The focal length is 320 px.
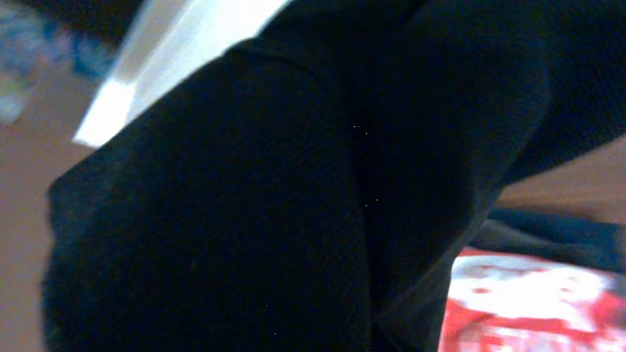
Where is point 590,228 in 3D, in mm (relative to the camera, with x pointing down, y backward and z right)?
(49, -297, 262)

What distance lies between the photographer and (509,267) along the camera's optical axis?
260 mm

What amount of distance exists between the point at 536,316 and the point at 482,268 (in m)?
0.050

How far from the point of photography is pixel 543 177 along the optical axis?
352 mm

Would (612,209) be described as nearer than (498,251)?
No

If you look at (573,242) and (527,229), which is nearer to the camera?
(573,242)

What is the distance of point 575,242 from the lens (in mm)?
293

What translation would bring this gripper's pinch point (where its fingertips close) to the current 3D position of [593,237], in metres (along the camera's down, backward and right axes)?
(0.023, -0.198, 0.261)

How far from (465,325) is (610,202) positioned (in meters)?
0.197

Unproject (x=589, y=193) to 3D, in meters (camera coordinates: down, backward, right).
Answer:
(0.017, -0.321, 0.281)

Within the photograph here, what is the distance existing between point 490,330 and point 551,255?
84 millimetres

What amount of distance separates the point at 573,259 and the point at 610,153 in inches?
5.19

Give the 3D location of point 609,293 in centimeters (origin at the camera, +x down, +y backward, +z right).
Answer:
(9.2, -24.7, 23.2)

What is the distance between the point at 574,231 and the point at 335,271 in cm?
34.6

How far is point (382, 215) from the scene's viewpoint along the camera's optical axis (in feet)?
0.223

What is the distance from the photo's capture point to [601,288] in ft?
0.815

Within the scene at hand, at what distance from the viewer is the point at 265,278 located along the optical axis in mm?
52

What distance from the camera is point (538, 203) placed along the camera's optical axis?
35.0 centimetres

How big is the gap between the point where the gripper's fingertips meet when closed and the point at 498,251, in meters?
0.250

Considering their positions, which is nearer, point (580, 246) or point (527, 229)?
point (580, 246)

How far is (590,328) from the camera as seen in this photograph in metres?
0.237

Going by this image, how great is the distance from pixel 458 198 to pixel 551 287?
0.251 metres

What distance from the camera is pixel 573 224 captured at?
11.89 inches
